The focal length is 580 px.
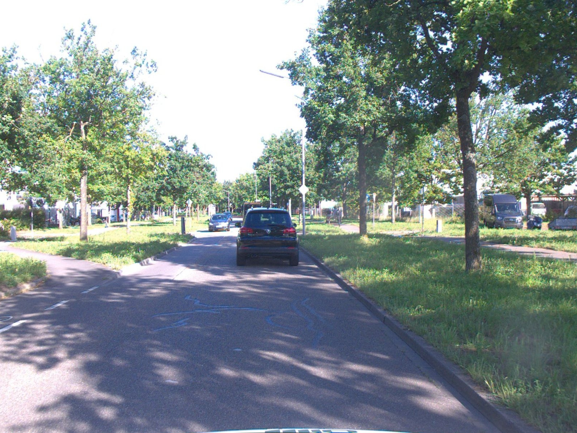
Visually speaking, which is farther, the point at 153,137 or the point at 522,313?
the point at 153,137

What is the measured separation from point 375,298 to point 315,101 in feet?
43.8

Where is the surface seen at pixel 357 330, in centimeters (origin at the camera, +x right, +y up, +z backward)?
(92, -144, -774)

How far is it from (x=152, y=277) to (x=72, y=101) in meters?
13.2

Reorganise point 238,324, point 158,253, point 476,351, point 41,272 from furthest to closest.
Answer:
point 158,253
point 41,272
point 238,324
point 476,351

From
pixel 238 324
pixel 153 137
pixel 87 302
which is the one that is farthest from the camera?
pixel 153 137

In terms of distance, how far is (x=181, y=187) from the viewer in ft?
199

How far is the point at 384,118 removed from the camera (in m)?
22.0

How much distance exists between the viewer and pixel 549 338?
595cm

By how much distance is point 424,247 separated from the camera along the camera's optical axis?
61.0 feet

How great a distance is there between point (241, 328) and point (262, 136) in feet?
195

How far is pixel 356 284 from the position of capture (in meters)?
11.6

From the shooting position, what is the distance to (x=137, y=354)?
6361 millimetres

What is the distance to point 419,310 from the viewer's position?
810 centimetres

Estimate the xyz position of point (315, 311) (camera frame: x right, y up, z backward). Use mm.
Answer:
(430, -1442, -9269)

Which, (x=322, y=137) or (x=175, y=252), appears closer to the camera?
(x=322, y=137)

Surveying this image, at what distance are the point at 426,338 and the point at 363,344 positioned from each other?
29.3 inches

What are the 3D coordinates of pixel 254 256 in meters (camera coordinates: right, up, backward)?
(-0.95, -1.08, -16.28)

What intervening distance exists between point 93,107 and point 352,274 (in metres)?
17.0

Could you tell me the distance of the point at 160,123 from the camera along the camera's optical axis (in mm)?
34976

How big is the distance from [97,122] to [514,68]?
19320 mm

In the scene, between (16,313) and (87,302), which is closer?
(16,313)

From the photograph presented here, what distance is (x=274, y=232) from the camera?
16.1m
